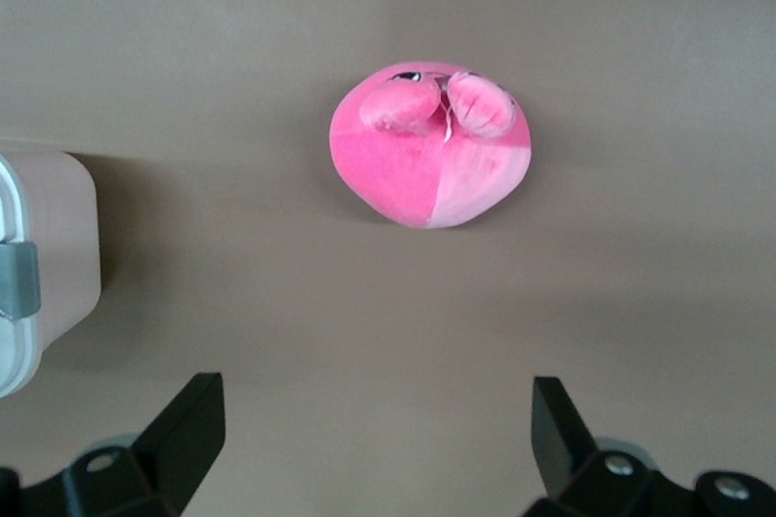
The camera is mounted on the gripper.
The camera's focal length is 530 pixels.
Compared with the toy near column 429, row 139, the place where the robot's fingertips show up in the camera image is lower.
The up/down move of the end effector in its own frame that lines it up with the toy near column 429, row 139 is 8 centimetres up.
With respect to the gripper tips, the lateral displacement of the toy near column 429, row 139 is 2 centimetres right.
